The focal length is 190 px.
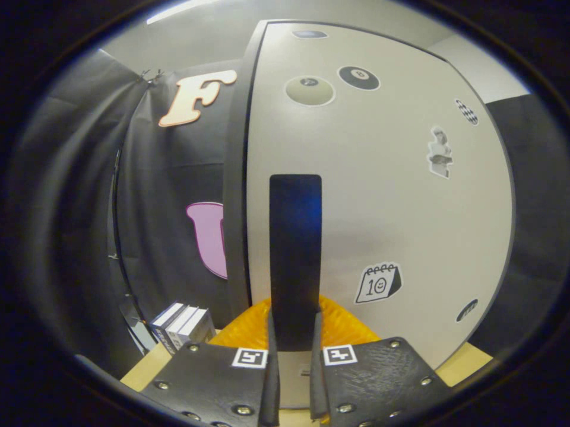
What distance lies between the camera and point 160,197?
49.3cm

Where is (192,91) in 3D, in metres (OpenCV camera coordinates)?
(-0.319, -0.480, 0.476)

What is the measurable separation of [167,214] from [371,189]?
54.9cm

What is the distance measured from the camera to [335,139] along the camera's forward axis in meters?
0.146

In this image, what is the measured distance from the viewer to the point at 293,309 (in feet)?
0.351

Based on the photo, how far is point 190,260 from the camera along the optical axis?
0.534m

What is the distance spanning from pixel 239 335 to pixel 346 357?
58mm

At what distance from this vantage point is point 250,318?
103 millimetres

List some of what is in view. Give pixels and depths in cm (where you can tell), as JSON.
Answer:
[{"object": "dark upright handle", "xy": [295, 255], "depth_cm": 10.6}, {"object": "white cabinet door", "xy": [385, 201]}, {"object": "bench", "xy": [145, 370]}]

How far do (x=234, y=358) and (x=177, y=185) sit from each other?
0.559 m

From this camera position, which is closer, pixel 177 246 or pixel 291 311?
pixel 291 311

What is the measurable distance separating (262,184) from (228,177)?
2.6 centimetres

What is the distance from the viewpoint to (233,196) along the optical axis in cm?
13.7

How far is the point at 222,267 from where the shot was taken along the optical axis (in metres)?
0.555

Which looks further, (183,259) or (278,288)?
(183,259)

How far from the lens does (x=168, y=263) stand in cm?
51.6

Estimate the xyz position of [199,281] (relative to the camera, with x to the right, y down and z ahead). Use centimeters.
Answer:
(-27.8, 24.6, 54.7)

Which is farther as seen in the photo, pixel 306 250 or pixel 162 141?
pixel 162 141
